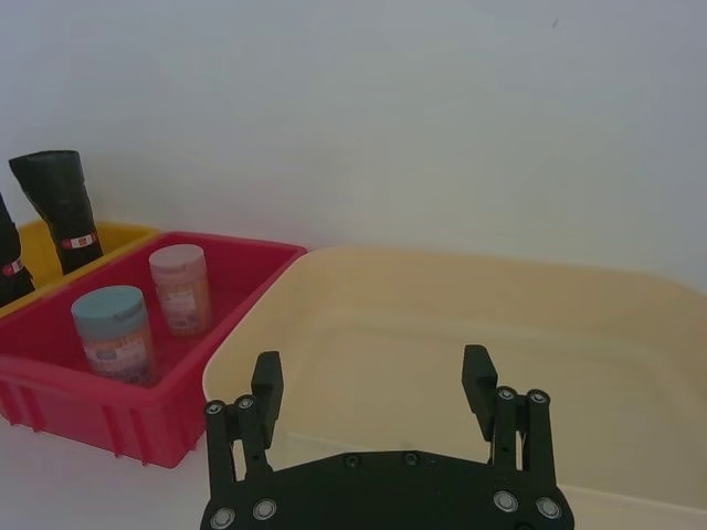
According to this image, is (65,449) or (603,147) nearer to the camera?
(65,449)

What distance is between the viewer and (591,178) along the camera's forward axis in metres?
0.365

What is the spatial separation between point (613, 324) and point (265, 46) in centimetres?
40.6

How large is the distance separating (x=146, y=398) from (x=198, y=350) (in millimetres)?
49

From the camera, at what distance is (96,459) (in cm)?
29.7

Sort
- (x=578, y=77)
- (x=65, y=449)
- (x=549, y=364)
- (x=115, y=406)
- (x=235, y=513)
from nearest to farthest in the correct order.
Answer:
(x=235, y=513) < (x=115, y=406) < (x=65, y=449) < (x=578, y=77) < (x=549, y=364)

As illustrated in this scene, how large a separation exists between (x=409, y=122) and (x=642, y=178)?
0.199m

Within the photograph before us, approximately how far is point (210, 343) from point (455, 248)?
0.799 ft

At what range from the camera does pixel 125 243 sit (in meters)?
0.509

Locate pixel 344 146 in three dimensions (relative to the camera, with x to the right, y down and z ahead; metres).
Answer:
(-0.011, -0.114, 0.414)

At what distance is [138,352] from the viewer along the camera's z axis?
33.5 centimetres

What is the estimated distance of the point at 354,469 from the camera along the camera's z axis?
0.349 feet

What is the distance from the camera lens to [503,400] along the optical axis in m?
0.146

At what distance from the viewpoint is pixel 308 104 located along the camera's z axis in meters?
0.406

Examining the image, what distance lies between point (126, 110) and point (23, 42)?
0.428ft

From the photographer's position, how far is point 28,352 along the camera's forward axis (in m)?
0.340

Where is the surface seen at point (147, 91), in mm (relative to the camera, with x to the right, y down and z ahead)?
(-215, -180, 444)

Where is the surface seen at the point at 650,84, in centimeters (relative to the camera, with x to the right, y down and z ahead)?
(22.4, -13.8, 32.7)

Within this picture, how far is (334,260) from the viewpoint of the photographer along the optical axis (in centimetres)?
43.4

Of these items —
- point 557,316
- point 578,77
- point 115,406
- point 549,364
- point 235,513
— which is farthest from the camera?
point 557,316

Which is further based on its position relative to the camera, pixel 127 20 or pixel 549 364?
pixel 127 20

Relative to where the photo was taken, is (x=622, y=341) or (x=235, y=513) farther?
(x=622, y=341)

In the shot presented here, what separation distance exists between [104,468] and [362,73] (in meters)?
0.366
